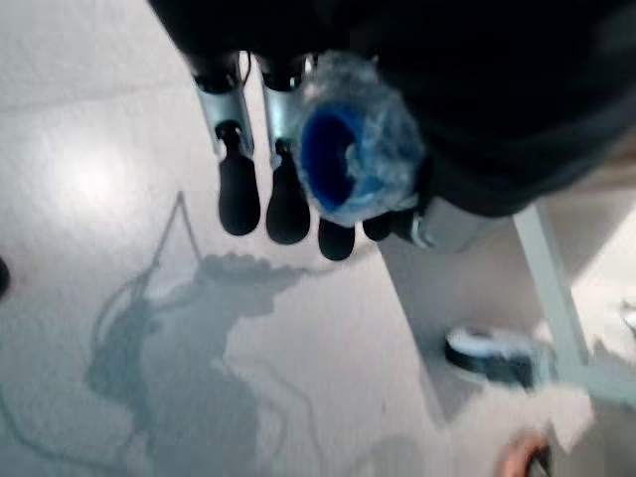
Query: How far away from the viewer does pixel (106, 442) sit?
Result: Around 0.321 m.
Query: Range to pixel (237, 208)?
Result: The depth is 0.120 m.
Query: How far back from the lens is pixel (374, 435)?
Result: Looks like 0.441 m.
